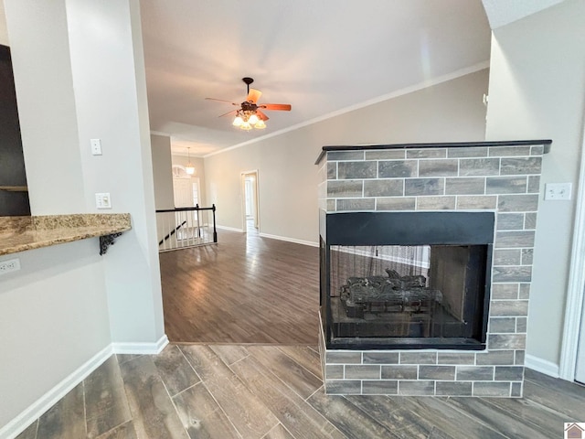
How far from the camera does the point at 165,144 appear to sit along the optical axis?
6.23 meters

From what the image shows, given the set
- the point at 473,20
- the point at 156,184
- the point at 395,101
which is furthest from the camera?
the point at 156,184

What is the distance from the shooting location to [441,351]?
138cm

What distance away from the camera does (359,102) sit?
13.9ft

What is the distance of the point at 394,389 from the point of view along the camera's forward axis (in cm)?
141

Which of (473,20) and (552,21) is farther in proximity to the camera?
(473,20)

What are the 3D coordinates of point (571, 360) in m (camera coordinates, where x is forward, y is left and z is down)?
(1.47, -1.71, 0.87)

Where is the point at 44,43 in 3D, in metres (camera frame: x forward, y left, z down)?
(1.59, 1.65, -1.17)

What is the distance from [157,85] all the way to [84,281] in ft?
10.1

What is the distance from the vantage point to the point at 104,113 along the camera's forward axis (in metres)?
1.67

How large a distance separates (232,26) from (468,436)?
341 centimetres

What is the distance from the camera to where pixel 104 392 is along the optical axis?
1.46m

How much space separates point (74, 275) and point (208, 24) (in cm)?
239

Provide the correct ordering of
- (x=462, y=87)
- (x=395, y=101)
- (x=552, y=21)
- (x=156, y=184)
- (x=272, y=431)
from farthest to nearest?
(x=156, y=184), (x=395, y=101), (x=462, y=87), (x=552, y=21), (x=272, y=431)

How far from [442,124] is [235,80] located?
2969 millimetres

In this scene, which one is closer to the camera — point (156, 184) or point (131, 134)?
point (131, 134)

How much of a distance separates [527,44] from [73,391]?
11.7 feet

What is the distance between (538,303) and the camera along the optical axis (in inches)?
61.9

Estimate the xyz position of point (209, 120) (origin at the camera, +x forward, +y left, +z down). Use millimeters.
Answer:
(5168, 1782, -2136)

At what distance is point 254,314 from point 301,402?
119cm

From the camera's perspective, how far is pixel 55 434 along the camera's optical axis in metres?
1.19

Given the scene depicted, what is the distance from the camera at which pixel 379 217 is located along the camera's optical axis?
4.29 feet

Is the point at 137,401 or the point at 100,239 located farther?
the point at 100,239
